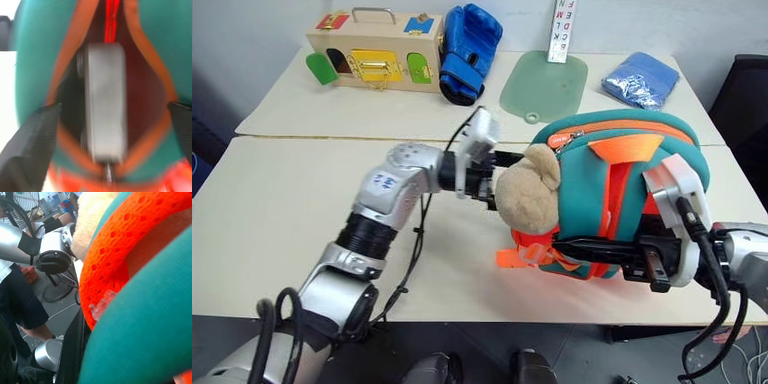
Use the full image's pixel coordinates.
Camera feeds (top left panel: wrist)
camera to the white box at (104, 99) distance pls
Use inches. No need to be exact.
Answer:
4 in
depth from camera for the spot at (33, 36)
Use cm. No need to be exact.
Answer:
8 cm
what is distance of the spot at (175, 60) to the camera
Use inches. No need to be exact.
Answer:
3 in
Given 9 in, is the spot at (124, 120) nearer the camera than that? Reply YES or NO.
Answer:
YES
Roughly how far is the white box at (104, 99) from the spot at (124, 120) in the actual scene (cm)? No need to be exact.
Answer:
2 cm
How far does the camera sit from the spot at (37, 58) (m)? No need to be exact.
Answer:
0.08 m
